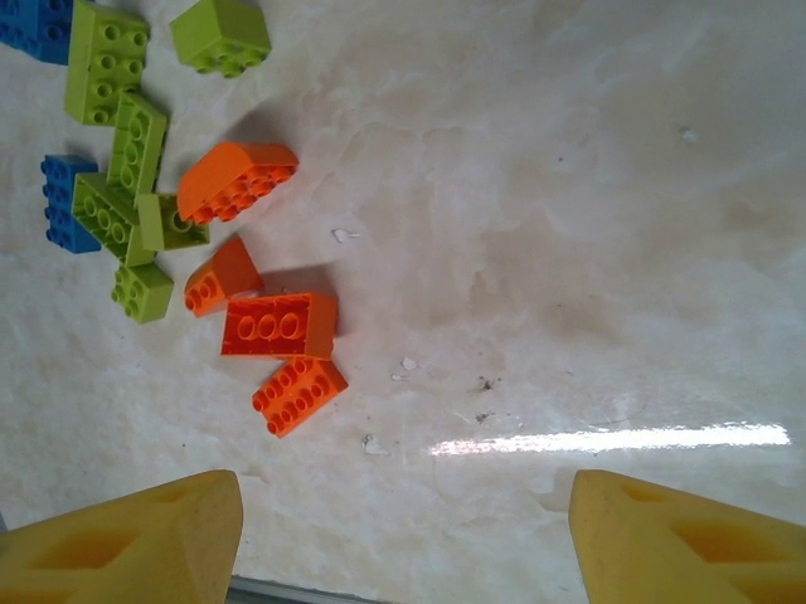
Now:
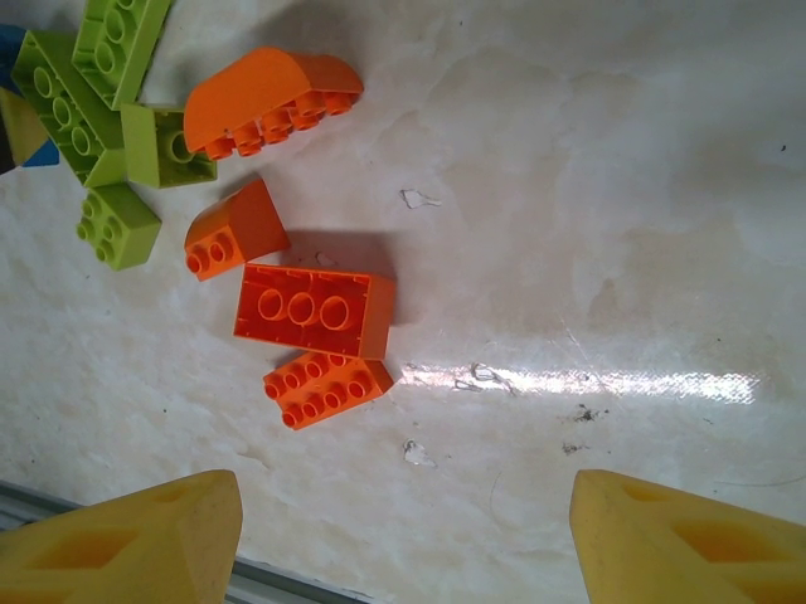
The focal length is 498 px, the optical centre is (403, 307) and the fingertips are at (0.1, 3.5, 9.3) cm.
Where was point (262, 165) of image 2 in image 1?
[239, 227]
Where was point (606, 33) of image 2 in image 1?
[439, 103]
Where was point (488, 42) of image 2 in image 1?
[370, 119]
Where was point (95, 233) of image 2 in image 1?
[124, 296]
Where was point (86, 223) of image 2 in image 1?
[117, 288]
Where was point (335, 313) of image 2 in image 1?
[290, 326]
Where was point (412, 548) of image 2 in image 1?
[383, 537]
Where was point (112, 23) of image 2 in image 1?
[129, 152]
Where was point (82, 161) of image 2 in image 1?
[121, 248]
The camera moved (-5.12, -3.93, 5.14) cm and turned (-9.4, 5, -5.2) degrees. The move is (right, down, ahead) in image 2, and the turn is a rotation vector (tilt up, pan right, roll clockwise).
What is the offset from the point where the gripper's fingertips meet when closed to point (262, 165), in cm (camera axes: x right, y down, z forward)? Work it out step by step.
In image 1: (239, 227)
Lens distortion: small
Without the rotation = (239, 227) rotated by (9.4, -5, 5.2) degrees = (193, 118)
Shift in x = 193 - 262 = -69 px
Pixels from centre = 193 - 403 = -210 px
Depth = (focal length * move right - pixels from centre * move ahead) / shift = (498 * (-5.12) - (-210) * 5.14) / (-69) = (-2549.76 - (-1079.4)) / (-69) = -1470.36 / (-69) = 21.3 cm
Right of the camera = (x - centre x) * depth / focal length = (262 - 403) * 21.3 / 498 = -6.0 cm
Down from the camera = (y - centre y) * depth / focal length = (165 - 307) * 21.3 / 498 = -6.1 cm
Offset = (right, down, depth) - fingertips = (-6.0, -6.1, 21.3) - (0.1, 3.5, 9.3) = (-6.1, -9.6, 12.0) cm
Between the fingers? no
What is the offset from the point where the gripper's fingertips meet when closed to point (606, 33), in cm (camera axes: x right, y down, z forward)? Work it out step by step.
In image 1: (439, 103)
Lens distortion: small
Without the rotation = (439, 103) rotated by (9.4, -5, 5.2) degrees = (420, 4)
Shift in x = 420 - 606 = -186 px
Pixels from centre = 420 - 403 = 17 px
Depth = (focal length * move right - pixels from centre * move ahead) / shift = (498 * (-5.12) - 17 * 5.14) / (-186) = (-2549.76 - 87.38) / (-186) = -2637.14 / (-186) = 14.2 cm
Right of the camera = (x - centre x) * depth / focal length = (606 - 403) * 14.2 / 498 = 5.8 cm
Down from the camera = (y - centre y) * depth / focal length = (33 - 307) * 14.2 / 498 = -7.8 cm
Offset = (right, down, depth) - fingertips = (5.8, -7.8, 14.2) - (0.1, 3.5, 9.3) = (5.7, -11.3, 4.9) cm
Between the fingers? no
